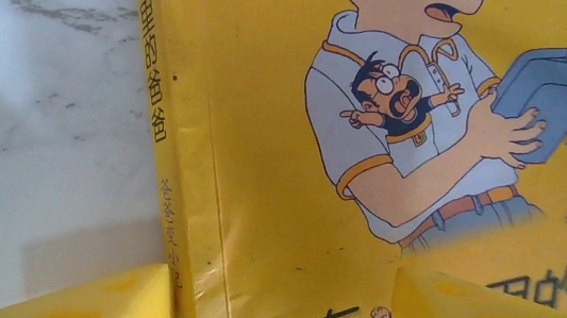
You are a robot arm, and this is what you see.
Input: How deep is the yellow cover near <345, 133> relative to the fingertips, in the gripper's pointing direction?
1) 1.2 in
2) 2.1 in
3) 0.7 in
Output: 1)
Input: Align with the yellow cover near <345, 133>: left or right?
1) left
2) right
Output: 2)
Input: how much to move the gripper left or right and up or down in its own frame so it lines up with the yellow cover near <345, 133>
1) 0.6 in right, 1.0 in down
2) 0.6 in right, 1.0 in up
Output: 2)
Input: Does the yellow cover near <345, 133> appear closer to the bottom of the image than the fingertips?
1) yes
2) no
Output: 2)
